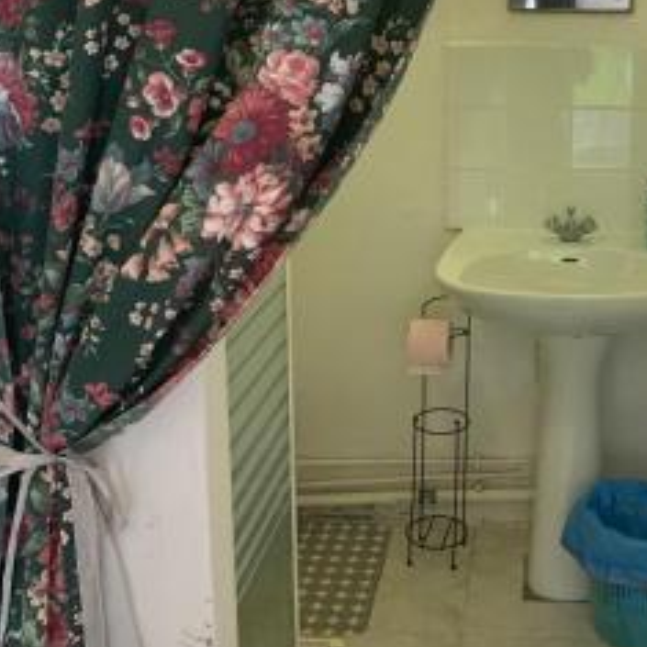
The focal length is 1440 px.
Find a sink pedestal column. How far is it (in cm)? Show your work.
Position in the image: (563, 455)
Endpoints: (552, 598), (571, 337)
Size in the image = sqrt((571 - 552)**2 + (598 - 337)**2) = 262 px
Physical size ~ 56.3 cm
Depth = focal length * physical size / size in the image = 1440 * 56.3 / 262 = 309.4 cm
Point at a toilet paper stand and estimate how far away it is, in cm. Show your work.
Position in the image: (441, 458)
Endpoints: (433, 552), (450, 301)
Size in the image = sqrt((450 - 433)**2 + (552 - 301)**2) = 252 px
Physical size ~ 59.7 cm
Depth = focal length * physical size / size in the image = 1440 * 59.7 / 252 = 341.1 cm
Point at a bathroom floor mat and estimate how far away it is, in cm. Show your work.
Position in the image: (340, 574)
Endpoints: (329, 637), (348, 516)
Size in the image = sqrt((348 - 329)**2 + (637 - 516)**2) = 122 px
Physical size ~ 27.4 cm
Depth = focal length * physical size / size in the image = 1440 * 27.4 / 122 = 323.4 cm
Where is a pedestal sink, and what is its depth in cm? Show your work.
Position in the image: (568, 351)
Endpoints: (557, 598), (574, 246)
Size in the image = sqrt((574 - 557)**2 + (598 - 246)**2) = 352 px
Physical size ~ 75.3 cm
Depth = focal length * physical size / size in the image = 1440 * 75.3 / 352 = 308.0 cm
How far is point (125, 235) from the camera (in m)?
1.904
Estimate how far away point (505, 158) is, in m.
3.227
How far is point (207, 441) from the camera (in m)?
2.007
